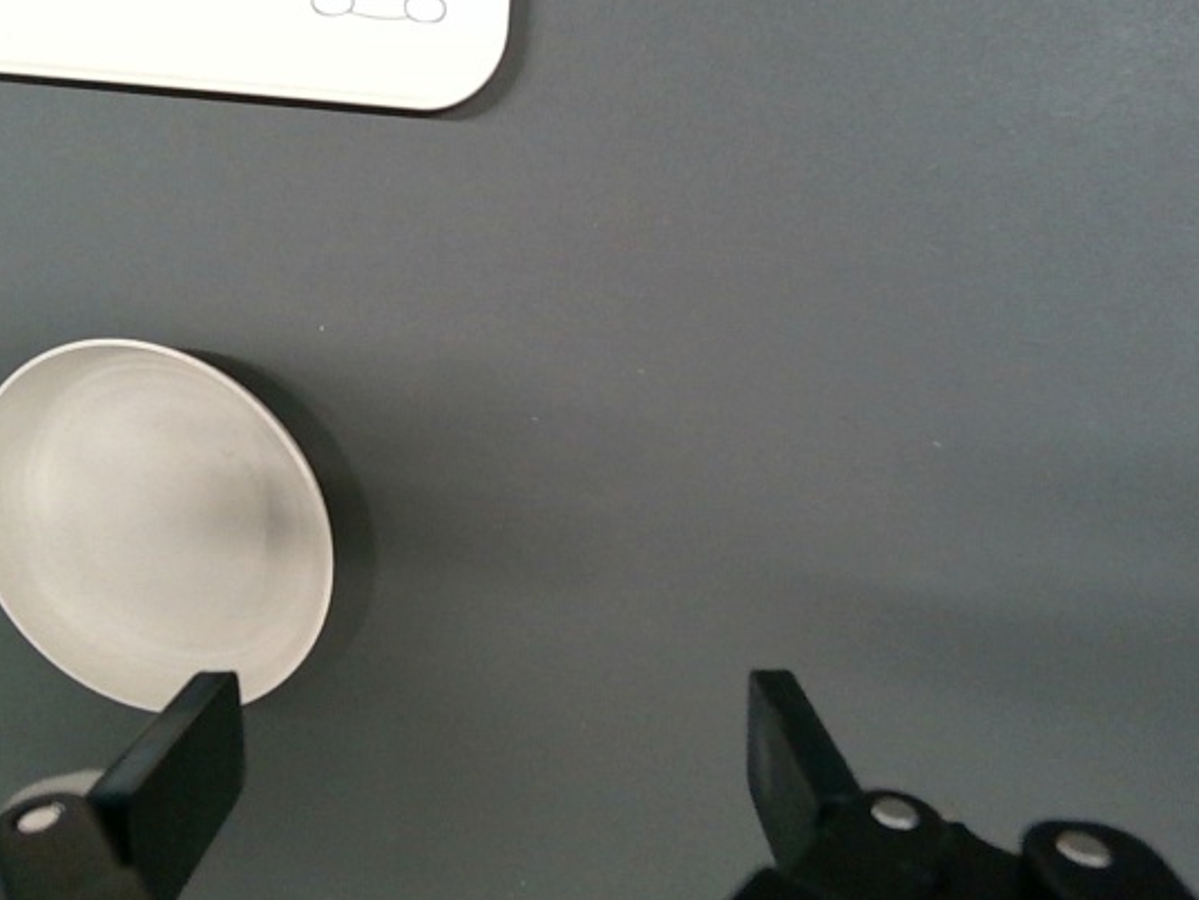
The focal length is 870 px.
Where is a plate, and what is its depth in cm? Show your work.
Location: (150, 525)
Opposite edges: (6, 382), (293, 669)
Apparent span = √((293 − 6)² + (669 − 382)²) = 406 px
Physical span ≈ 19.8 cm
Distance from the camera = focal length × physical span / apparent span = 870 × 19.8 / 406 = 42.4 cm
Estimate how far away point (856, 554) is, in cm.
39.3
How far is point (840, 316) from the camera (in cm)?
36.7
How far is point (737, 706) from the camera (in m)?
0.42
